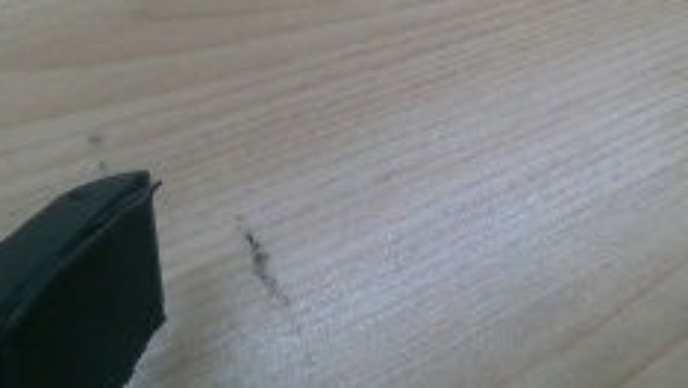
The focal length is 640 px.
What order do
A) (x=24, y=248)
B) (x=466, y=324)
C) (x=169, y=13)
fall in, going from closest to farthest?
1. (x=24, y=248)
2. (x=466, y=324)
3. (x=169, y=13)

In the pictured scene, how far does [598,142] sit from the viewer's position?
133 mm

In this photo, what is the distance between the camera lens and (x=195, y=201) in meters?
0.126

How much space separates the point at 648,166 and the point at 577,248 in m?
0.026

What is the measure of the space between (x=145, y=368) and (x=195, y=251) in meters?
0.022

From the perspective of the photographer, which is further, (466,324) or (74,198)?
(466,324)

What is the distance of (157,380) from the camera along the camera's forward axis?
0.371 feet

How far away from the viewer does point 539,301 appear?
0.120 meters

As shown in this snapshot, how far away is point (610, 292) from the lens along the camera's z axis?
4.77 inches

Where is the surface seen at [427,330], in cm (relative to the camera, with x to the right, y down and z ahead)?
(1.6, 2.5, 11.8)

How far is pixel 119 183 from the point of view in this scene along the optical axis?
0.088 metres

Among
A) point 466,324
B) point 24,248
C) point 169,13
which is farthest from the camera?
point 169,13

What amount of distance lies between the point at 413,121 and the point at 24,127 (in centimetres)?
7.9

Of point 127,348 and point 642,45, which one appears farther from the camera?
point 642,45

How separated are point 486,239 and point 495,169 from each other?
15 millimetres

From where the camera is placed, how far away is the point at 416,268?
122mm

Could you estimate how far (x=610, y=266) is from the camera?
0.404 ft

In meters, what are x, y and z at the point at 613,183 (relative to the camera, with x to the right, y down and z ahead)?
(0.056, -0.002, 0.130)

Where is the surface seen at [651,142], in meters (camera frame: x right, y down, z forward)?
(0.066, -0.011, 0.133)

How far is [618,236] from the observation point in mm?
125

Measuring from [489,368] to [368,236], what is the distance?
0.107 feet

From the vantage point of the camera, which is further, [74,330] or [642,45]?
[642,45]
